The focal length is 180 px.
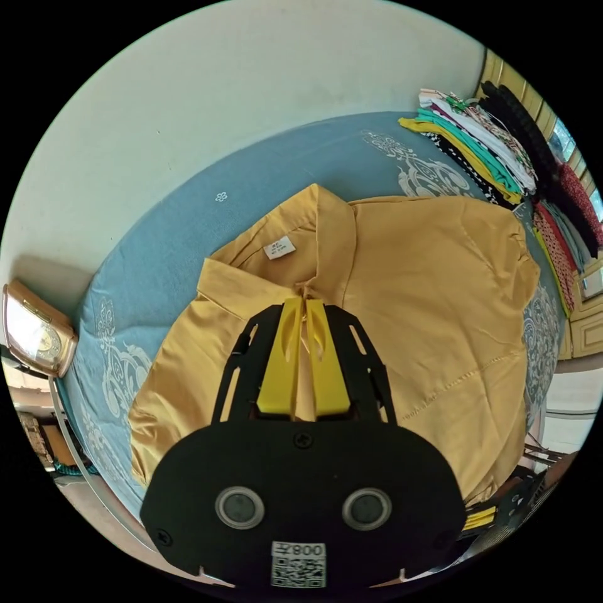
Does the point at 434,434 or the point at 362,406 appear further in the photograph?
the point at 434,434

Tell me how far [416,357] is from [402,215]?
216 mm

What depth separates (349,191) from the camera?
258 millimetres

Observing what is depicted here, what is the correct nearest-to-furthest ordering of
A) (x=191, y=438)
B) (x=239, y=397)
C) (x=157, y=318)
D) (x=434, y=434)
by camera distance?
(x=191, y=438) < (x=239, y=397) < (x=434, y=434) < (x=157, y=318)

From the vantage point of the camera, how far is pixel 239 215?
261mm

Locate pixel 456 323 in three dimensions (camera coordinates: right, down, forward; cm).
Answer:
(22.7, 2.5, 20.0)

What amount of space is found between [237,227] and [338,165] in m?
0.225

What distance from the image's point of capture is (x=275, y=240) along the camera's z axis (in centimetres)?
24.3

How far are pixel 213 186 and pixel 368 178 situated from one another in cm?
30.1

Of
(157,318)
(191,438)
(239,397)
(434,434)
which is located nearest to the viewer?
(191,438)

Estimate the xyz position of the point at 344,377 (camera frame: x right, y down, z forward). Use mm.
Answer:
(19, 31, 73)

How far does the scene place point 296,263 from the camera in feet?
0.775

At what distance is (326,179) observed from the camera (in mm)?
265

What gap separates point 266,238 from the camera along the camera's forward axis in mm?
242

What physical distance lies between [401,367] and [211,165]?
53.7 cm

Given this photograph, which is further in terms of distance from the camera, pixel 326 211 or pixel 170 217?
pixel 170 217

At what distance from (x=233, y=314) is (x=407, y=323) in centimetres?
23.2

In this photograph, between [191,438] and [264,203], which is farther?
[264,203]

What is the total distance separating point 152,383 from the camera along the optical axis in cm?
20.9

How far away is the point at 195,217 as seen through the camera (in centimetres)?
26.8

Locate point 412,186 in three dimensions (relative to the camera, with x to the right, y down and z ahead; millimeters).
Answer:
(217, -238, 258)

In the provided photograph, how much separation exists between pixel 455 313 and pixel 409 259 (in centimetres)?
10.8

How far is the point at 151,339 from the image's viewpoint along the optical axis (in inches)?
9.29
